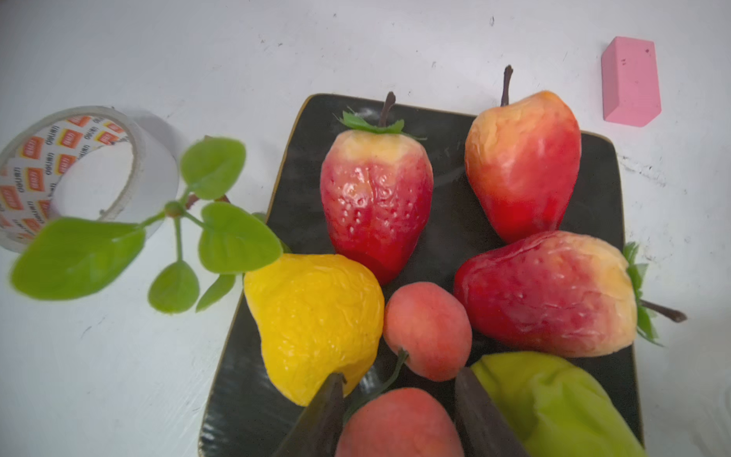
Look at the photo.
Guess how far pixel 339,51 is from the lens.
22.1 centimetres

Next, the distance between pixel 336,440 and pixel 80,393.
17.1 centimetres

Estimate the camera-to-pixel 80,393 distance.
15.4 centimetres

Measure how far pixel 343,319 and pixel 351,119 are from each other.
9.0 centimetres

